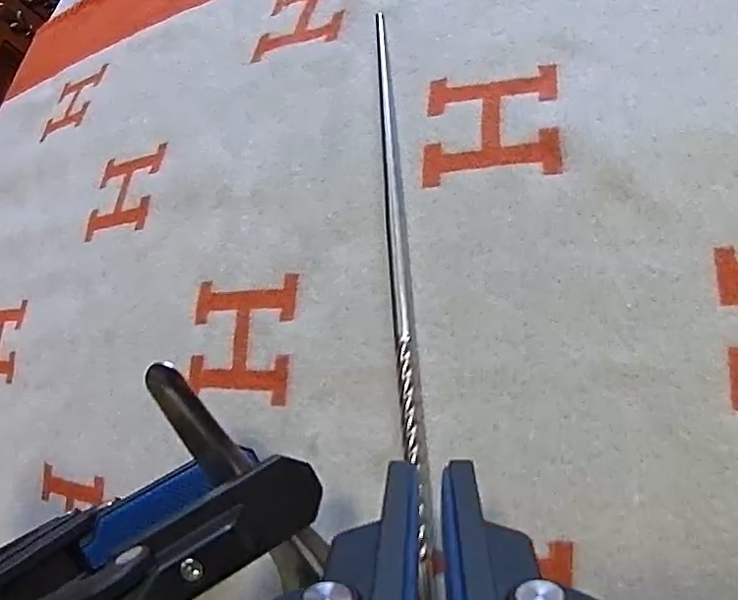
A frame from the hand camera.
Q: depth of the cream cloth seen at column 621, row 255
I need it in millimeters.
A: 152 millimeters from the camera.
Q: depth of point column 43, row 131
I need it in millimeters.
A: 332 millimeters from the camera.
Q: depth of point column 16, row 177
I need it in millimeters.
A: 330 millimeters from the camera.
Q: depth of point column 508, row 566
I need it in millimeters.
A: 85 millimeters from the camera.
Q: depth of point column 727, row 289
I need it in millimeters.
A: 136 millimeters from the camera.
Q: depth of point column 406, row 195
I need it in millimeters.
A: 189 millimeters from the camera.
